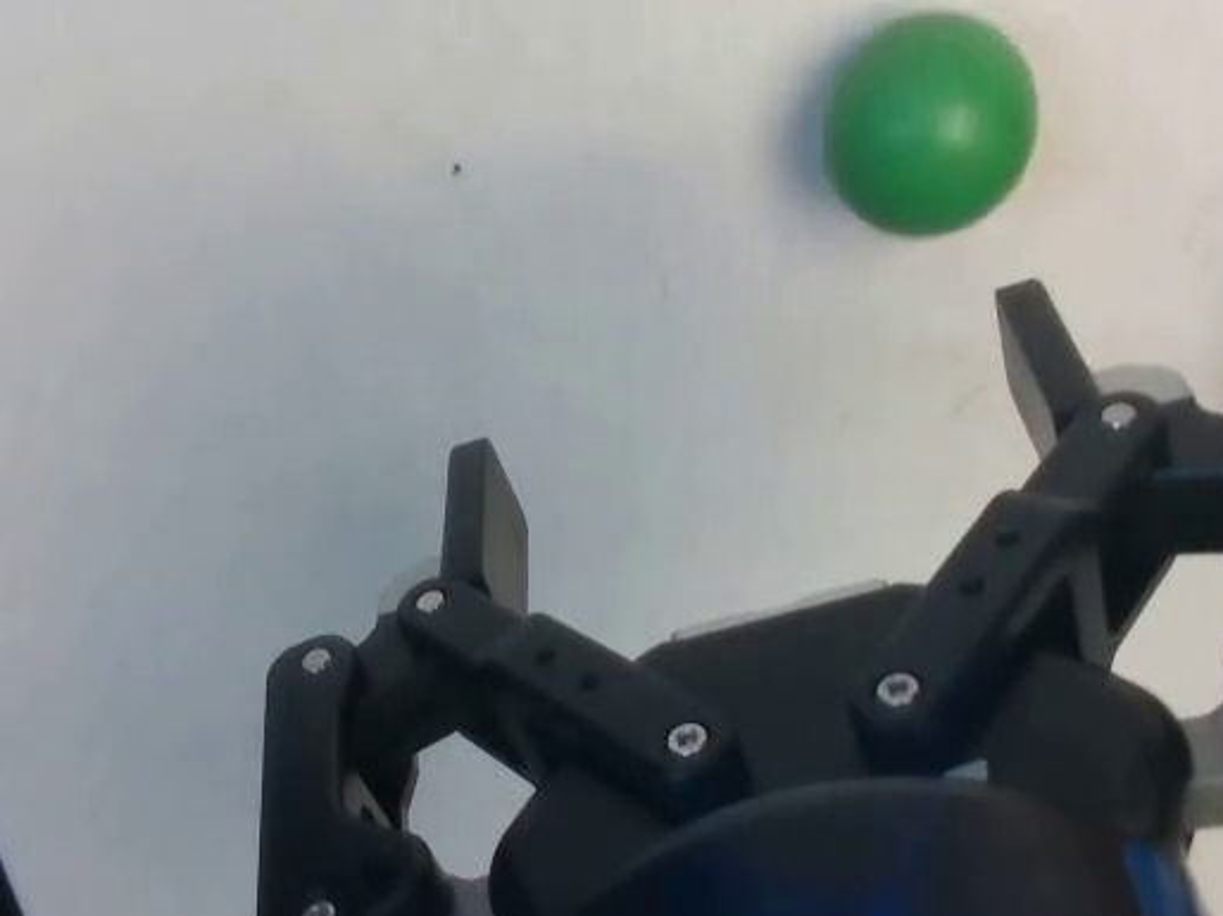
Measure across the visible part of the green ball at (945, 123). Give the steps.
Physical size ≈ 4.1 cm
Endpoints: (824, 123), (1036, 123)
Apparent size = 1036 - 824 = 212 px
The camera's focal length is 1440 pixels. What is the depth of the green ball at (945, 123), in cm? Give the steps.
Depth = focal length × physical size / apparent size = 1440 × 4.1 / 212 = 27.8 cm
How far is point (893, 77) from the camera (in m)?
0.29
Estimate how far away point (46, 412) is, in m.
0.39
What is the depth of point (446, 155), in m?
0.34
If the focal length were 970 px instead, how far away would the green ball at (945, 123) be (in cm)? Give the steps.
Depth = focal length × physical size / apparent size = 970 × 4.1 / 212 = 18.8 cm
